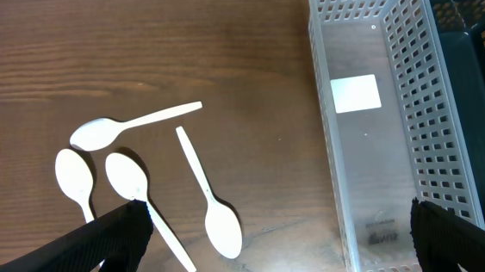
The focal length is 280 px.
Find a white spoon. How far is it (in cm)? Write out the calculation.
Location: (73, 174)
Endpoints: (64, 191), (92, 177)
Size in pixels = √((92 - 64)² + (191 - 177)²) = 31 px
Real size ≈ 3.6 cm
Distance = focal length × real size / size in pixels = 280 × 3.6 / 31 = 32.5 cm
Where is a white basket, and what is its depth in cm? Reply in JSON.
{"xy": [397, 151], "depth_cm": 35.4}
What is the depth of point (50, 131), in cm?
34.7
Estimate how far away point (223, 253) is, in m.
0.319
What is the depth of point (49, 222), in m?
0.328
